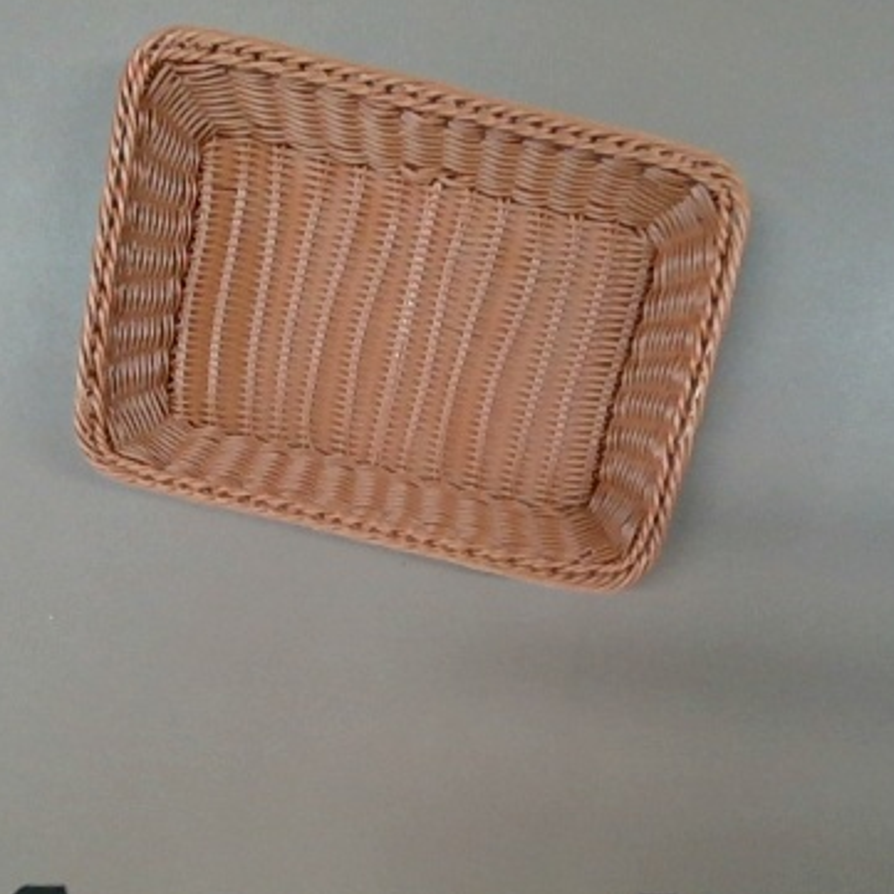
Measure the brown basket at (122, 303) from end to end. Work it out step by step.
Actual size ≈ 34.6 cm
Opposite edges: (97, 237), (705, 388)
Apparent size = √((705 - 97)² + (388 - 237)²) = 626 px
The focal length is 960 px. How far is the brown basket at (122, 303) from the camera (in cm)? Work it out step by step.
Depth = focal length · actual size / apparent size = 960 · 34.6 / 626 = 53.1 cm
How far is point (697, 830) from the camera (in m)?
0.65
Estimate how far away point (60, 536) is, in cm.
62.3
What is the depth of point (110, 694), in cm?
64.6
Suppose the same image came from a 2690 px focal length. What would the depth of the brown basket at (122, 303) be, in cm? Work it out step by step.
Depth = focal length · actual size / apparent size = 2690 · 34.6 / 626 = 148.7 cm
